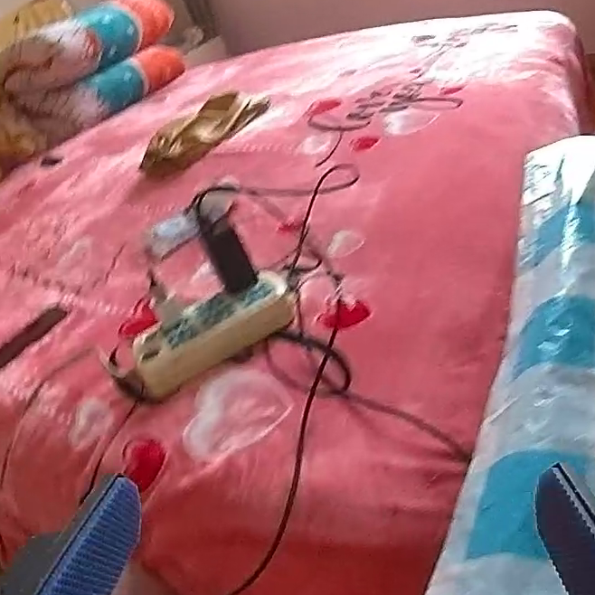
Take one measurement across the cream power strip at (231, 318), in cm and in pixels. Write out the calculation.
Physical span: about 17.2 cm
Opposite edges: (136, 374), (288, 286)
Span in pixels = sqrt((288 - 136)^2 + (374 - 286)^2) = 176 px
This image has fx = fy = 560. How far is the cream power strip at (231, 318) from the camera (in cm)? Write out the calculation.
Depth = focal length * physical span / span in pixels = 560 * 17.2 / 176 = 54.7 cm
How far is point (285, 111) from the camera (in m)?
1.100
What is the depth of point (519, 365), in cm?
30.3
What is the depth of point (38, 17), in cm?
192.8
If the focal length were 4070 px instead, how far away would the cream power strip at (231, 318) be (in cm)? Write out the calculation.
Depth = focal length * physical span / span in pixels = 4070 * 17.2 / 176 = 397.8 cm
